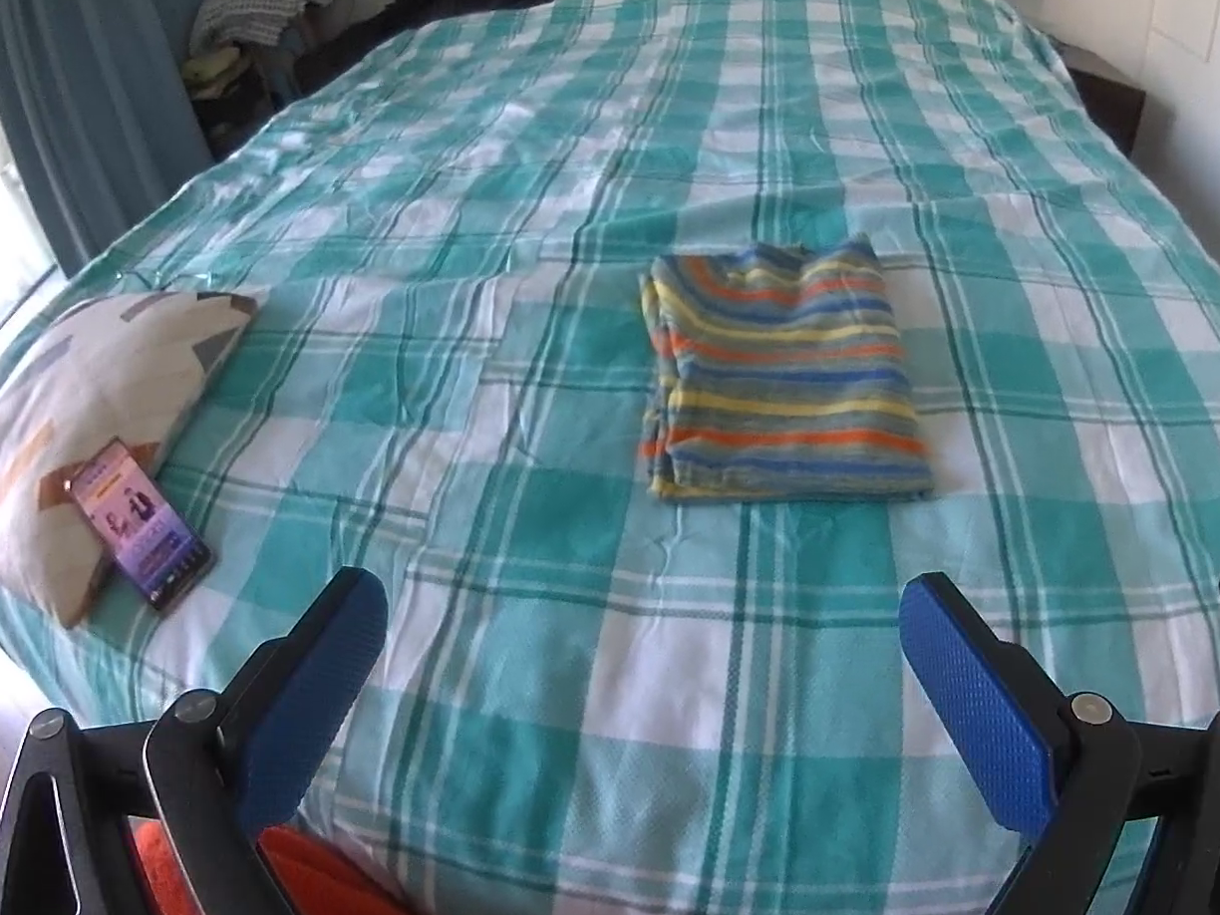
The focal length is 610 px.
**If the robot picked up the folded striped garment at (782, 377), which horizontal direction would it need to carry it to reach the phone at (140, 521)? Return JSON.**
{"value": "left"}

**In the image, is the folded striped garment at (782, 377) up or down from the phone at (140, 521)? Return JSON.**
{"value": "up"}

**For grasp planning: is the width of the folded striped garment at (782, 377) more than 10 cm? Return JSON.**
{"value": true}

